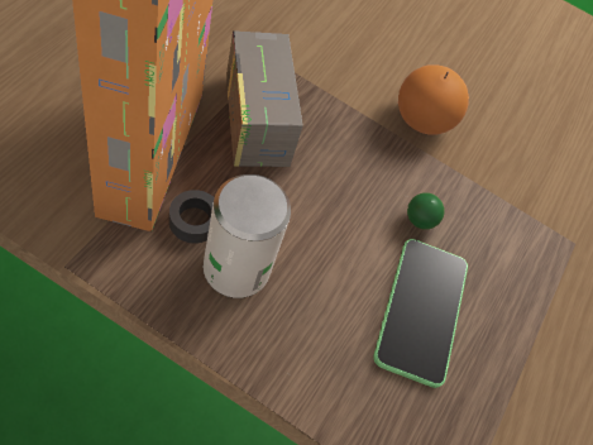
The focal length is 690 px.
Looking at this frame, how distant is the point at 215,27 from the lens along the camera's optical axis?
0.845 m

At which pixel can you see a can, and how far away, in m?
[245, 234], 0.564 m

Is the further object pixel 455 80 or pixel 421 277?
pixel 455 80

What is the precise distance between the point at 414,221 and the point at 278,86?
0.664 ft

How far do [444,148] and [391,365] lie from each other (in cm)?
29.1

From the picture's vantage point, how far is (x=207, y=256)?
634 mm

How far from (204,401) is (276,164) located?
0.937 metres

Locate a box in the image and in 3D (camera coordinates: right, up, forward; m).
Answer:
(262, 100), at (-0.035, 0.125, 0.701)

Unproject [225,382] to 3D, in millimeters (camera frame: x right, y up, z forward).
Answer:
(-63, -143, 624)

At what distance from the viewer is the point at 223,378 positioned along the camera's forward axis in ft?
2.051

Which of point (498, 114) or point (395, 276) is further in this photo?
point (498, 114)

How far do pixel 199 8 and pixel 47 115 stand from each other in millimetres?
237

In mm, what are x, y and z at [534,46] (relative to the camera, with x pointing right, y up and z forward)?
(334, 247, 944)

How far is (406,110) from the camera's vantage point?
783 millimetres

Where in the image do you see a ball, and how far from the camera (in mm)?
[425, 211], 717 mm

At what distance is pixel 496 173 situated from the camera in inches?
31.89

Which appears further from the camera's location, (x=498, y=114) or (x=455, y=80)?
(x=498, y=114)

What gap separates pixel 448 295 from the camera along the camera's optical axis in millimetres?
702

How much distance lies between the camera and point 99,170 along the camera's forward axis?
0.609m

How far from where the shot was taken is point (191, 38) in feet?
1.969
